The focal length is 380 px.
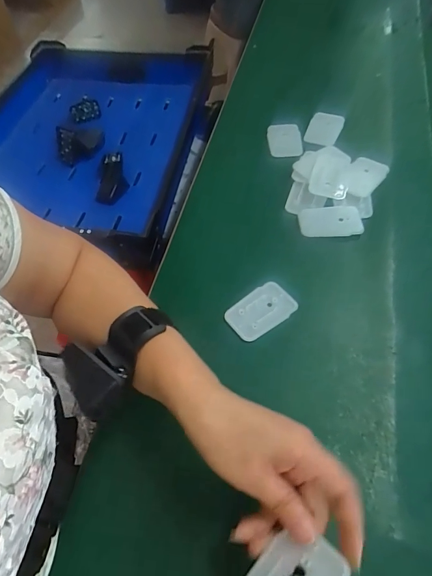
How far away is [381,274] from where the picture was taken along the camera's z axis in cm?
39.7

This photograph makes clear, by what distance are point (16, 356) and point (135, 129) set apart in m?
0.779

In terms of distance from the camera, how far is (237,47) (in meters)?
1.238

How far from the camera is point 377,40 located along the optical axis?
2.200 feet

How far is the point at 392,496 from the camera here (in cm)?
29.2

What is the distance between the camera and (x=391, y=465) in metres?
0.305

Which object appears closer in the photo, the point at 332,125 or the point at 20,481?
the point at 20,481

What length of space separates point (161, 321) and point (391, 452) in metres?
0.213

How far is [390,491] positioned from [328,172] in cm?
33.9

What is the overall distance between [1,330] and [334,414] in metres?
0.270

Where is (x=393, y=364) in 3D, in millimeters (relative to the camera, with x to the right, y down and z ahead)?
(159, 68, 347)

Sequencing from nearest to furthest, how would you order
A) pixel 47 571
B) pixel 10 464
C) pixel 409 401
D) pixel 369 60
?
pixel 10 464 < pixel 47 571 < pixel 409 401 < pixel 369 60

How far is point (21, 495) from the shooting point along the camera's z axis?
0.191 meters

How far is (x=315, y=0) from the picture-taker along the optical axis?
996mm

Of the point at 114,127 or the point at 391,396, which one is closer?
the point at 391,396

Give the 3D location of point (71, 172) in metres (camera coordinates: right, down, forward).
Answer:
(-0.308, -0.244, 0.781)

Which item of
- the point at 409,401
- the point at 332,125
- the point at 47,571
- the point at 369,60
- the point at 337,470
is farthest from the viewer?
the point at 369,60

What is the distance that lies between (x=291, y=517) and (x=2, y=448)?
174mm

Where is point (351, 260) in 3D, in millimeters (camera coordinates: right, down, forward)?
(145, -30, 416)

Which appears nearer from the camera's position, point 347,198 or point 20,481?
point 20,481

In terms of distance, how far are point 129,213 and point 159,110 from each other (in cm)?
32.4

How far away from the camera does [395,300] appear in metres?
0.383

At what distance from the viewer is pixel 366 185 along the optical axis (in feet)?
1.488
